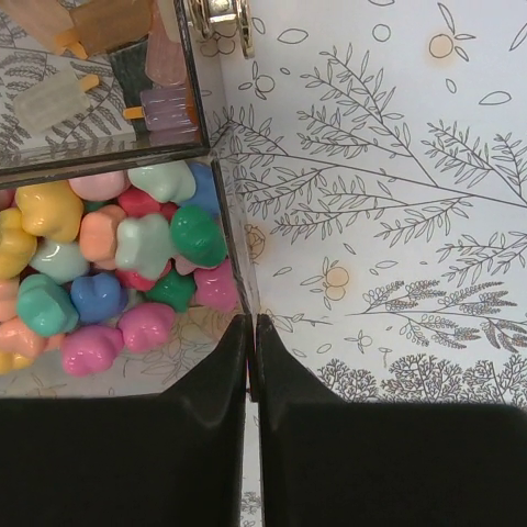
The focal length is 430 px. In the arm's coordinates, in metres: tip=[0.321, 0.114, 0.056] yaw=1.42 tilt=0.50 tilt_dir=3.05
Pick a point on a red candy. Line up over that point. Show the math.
Red candy: pixel (137, 203)
Spot straight below the gripper: (256, 274)
Offset right in the image ~ -0.040 m
Offset up in the image ~ 0.039 m
Image right, in the arm's axes = (cos(yaw), sin(yaw)) = (cos(1.42), sin(1.42)) = (0.150, 0.989)
Image up, in the arm's axes = (-sin(yaw), cos(yaw)) = (-0.989, 0.150)
Move = offset right * image right + offset up * image up = -0.040 * (0.150, 0.989) + 0.039 * (-0.989, 0.150) = (-0.045, -0.034) m
Goal = tip + move = (0.321, 0.114) + (-0.045, -0.034) = (0.276, 0.080) m
Distance to move = sqrt((-0.045)**2 + (-0.034)**2) = 0.056 m
Already lined up (within 0.02 m)? 0.056 >= 0.02, so no
